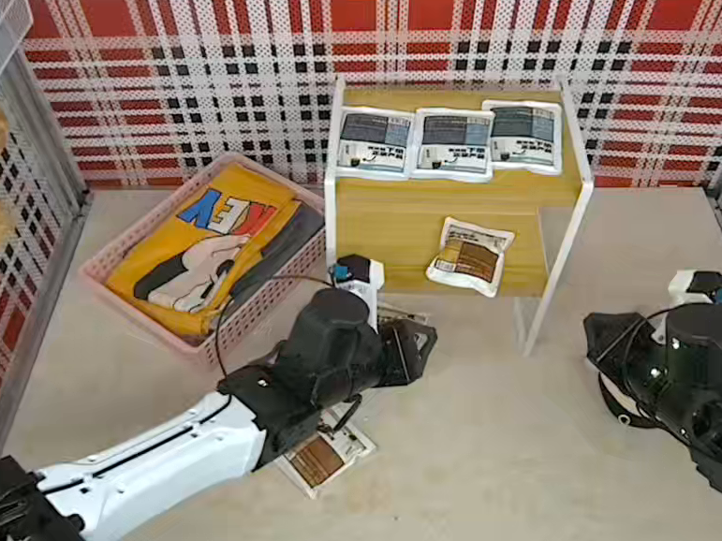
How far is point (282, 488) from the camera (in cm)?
89.2
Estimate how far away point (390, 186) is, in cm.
78.9
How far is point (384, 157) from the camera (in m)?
0.796
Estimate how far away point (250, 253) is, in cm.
103.9
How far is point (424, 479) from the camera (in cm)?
90.2
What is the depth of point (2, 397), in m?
1.033
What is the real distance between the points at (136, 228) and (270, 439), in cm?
60.6
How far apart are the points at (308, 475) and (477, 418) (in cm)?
25.0
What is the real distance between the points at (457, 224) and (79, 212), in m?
0.712
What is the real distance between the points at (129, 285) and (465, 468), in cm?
55.5
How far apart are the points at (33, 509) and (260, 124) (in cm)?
83.7
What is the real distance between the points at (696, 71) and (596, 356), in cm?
66.3
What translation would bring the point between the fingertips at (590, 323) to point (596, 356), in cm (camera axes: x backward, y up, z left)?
11.0, -2.1, 2.9
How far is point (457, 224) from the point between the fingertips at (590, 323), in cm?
26.0
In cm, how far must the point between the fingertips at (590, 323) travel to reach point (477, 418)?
26.7
